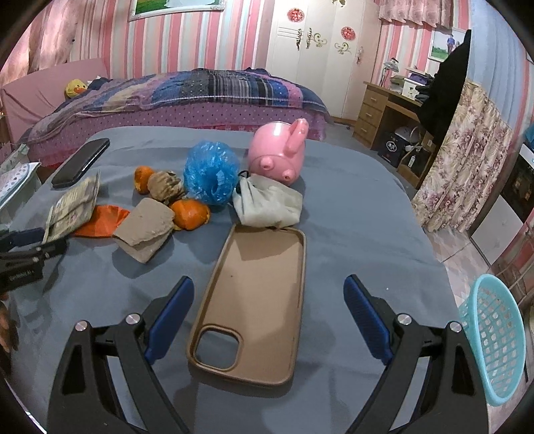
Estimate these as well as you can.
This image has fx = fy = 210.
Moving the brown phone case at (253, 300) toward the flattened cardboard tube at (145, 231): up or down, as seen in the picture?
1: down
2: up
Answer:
2
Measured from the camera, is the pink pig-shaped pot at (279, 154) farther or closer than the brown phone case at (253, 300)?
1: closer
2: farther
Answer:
2
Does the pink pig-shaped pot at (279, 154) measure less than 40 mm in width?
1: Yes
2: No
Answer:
2
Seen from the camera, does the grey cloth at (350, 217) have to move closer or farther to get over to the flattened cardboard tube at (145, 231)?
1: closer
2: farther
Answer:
1
